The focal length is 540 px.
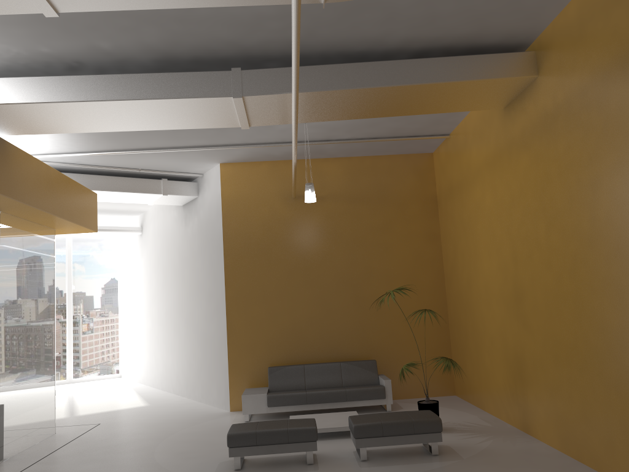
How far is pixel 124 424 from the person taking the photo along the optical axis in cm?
902

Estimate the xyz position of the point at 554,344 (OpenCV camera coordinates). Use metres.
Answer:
(2.63, 1.19, 5.97)

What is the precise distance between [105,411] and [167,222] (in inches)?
173

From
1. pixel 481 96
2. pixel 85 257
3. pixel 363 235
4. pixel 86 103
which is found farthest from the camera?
pixel 85 257

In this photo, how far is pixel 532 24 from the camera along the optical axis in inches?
223

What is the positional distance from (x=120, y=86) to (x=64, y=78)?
585 millimetres

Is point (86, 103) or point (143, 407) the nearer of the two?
point (86, 103)

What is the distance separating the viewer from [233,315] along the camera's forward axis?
9.82 metres

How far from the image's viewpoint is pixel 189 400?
1117 cm

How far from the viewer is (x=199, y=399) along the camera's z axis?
10868 millimetres

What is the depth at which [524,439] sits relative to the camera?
21.6 feet

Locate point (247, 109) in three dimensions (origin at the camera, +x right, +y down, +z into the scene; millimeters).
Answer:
(-758, -1443, 6195)

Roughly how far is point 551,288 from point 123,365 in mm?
13506

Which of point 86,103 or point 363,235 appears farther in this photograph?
point 363,235

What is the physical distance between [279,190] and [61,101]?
489cm

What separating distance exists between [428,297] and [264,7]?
21.2ft

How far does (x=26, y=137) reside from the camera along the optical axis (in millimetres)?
8128

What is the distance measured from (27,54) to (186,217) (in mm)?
6248

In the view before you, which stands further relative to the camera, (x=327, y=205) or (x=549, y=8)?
(x=327, y=205)

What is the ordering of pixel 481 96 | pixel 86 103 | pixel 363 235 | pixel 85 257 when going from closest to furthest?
pixel 86 103 < pixel 481 96 < pixel 363 235 < pixel 85 257

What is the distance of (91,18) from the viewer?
502 centimetres

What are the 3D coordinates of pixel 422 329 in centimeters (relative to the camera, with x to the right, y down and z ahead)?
(197, 171, 993)

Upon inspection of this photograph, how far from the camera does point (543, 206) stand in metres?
6.04
